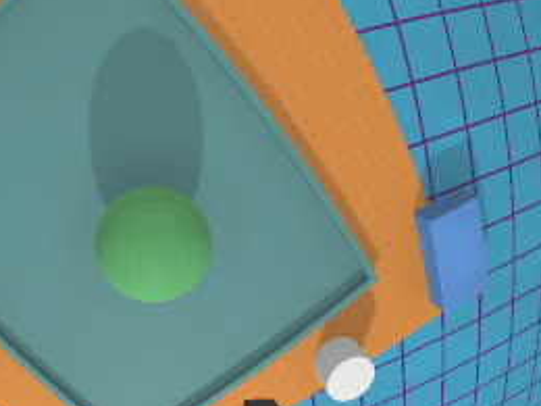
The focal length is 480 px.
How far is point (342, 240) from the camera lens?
1.115 ft

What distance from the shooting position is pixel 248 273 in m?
0.325

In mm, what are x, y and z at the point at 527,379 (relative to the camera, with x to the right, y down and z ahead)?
(299, 178, 464)

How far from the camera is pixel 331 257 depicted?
1.118ft

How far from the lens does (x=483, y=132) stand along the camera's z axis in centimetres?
36.1

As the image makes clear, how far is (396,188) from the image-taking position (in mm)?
347

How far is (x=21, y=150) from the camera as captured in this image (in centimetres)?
26.0

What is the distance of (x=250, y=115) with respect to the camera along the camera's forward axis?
0.979 ft

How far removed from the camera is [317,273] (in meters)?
0.341
